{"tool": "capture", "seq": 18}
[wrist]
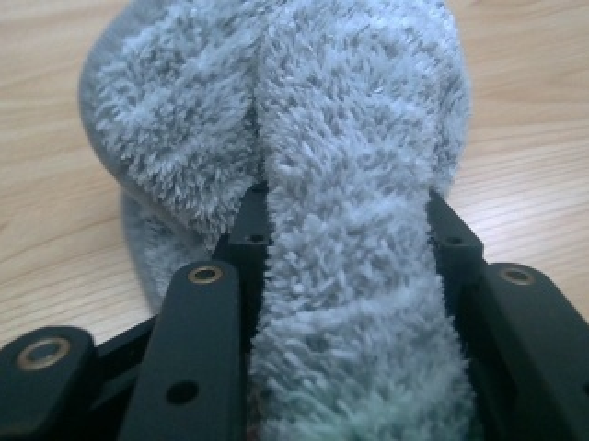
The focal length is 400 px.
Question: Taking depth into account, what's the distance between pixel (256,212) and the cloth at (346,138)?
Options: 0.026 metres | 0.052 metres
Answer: 0.026 metres

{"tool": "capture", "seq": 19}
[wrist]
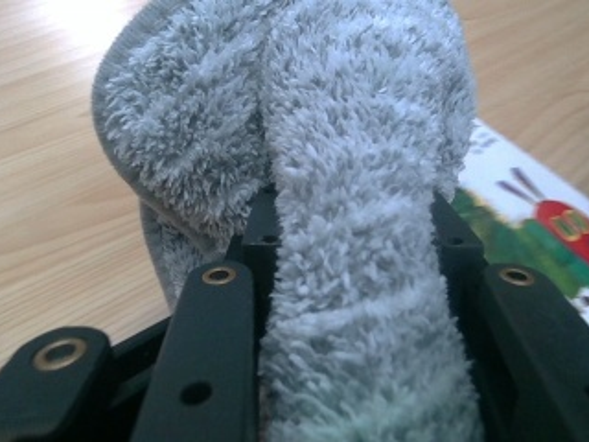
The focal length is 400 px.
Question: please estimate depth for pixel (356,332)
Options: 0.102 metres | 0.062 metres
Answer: 0.062 metres

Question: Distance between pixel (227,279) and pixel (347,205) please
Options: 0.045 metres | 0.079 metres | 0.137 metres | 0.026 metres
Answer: 0.026 metres

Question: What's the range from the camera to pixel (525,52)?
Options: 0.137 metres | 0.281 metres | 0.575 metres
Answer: 0.281 metres

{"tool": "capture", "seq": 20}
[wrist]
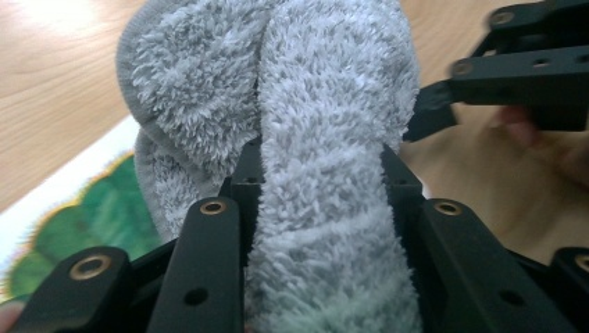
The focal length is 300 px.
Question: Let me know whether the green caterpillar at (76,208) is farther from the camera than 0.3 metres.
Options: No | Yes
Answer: No

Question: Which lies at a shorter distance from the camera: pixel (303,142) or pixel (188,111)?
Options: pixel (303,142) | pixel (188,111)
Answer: pixel (303,142)

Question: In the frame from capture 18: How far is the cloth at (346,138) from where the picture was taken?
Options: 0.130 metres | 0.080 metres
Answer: 0.080 metres

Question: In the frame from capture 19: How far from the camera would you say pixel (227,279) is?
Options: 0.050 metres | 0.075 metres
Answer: 0.075 metres

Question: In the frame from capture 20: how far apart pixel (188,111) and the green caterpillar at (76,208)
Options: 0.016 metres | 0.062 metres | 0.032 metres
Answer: 0.062 metres

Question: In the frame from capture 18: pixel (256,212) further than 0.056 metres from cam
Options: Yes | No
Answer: Yes

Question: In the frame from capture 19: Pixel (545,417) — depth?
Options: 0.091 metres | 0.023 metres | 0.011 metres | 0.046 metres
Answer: 0.046 metres

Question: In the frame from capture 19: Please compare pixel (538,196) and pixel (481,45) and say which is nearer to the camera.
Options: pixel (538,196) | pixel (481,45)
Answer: pixel (538,196)

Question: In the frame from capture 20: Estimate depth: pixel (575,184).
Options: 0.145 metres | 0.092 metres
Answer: 0.145 metres

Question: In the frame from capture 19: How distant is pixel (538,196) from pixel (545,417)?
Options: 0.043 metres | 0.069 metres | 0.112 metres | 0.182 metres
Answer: 0.182 metres

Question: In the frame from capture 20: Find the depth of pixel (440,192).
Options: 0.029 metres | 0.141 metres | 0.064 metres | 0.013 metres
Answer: 0.141 metres

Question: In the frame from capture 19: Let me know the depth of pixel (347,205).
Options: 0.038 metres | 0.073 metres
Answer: 0.073 metres

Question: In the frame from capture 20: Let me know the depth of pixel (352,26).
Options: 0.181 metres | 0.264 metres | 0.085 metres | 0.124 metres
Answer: 0.085 metres

